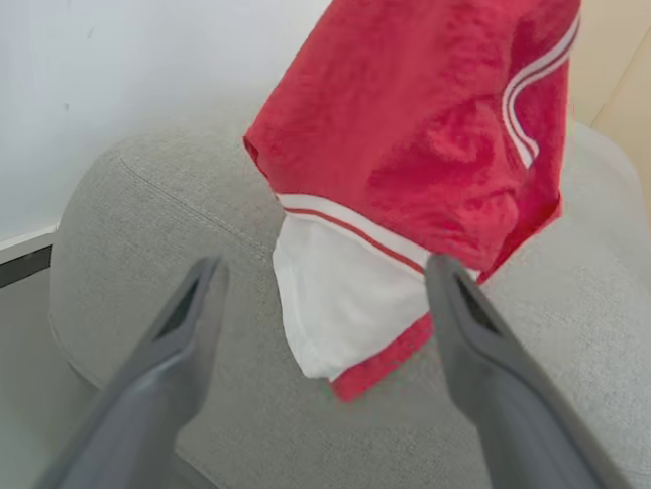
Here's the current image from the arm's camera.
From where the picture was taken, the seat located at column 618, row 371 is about 36 centimeters away.
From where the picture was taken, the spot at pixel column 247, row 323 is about 36 centimeters away.
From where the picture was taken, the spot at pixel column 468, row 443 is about 32 centimeters away.
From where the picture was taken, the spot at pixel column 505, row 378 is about 8 centimeters away.
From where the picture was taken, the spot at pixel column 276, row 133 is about 30 centimeters away.
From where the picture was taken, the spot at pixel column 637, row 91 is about 137 centimeters away.
